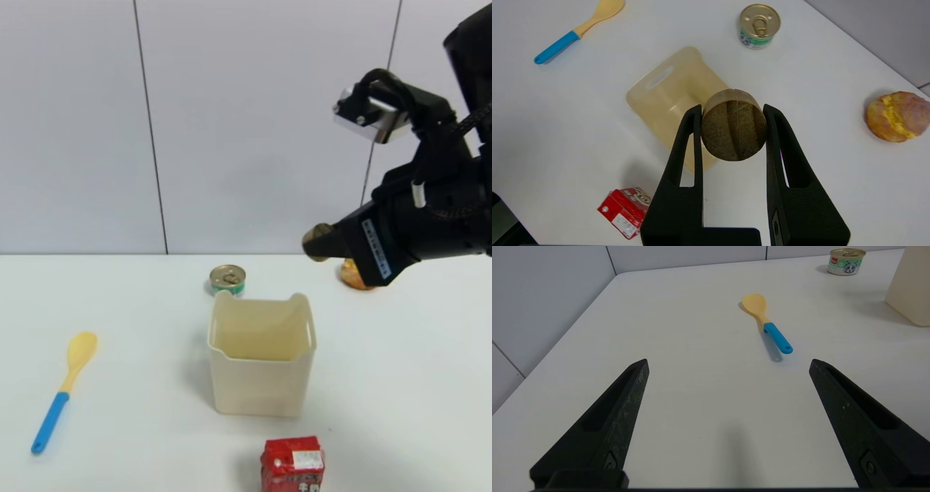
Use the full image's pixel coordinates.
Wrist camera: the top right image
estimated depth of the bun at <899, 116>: 339 millimeters
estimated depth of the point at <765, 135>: 92 millimeters
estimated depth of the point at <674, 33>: 407 millimeters
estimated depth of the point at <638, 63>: 389 millimeters
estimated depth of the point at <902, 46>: 367 millimeters
